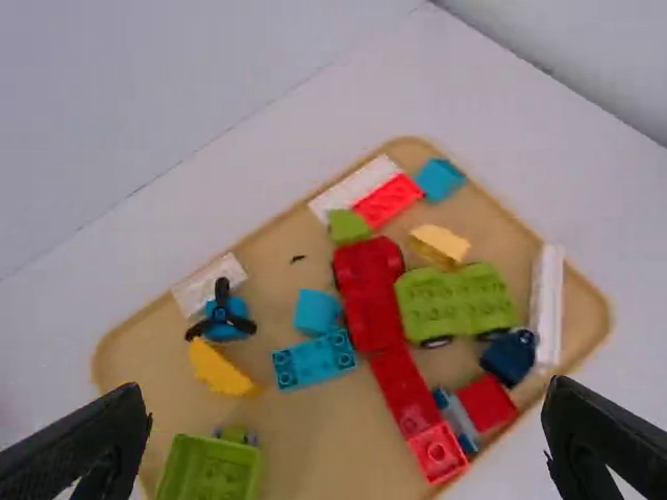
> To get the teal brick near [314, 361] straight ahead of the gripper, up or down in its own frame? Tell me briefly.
Go down.
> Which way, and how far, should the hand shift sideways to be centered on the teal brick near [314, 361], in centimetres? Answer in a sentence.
I need to move sideways to line up with the teal brick near [314, 361], and the move is 2.3 cm left.
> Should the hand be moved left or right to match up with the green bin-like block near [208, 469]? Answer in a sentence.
The green bin-like block near [208, 469] is positioned to the gripper's left.
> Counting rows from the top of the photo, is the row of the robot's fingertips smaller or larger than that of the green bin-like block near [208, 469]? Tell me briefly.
The row number is smaller for the robot's fingertips.
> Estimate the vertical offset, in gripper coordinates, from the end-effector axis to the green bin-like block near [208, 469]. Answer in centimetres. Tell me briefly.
It's 19.6 cm down.
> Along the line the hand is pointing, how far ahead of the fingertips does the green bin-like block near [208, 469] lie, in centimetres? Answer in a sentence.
Projected onto the approach axis, the distance from the fingertips to the green bin-like block near [208, 469] comes to 12.4 cm.
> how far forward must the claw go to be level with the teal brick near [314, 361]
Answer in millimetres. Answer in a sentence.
The forward offset of the teal brick near [314, 361] from the gripper's fingertips along the gripper's pointing direction is 181 mm.
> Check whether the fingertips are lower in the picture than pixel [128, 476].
No.
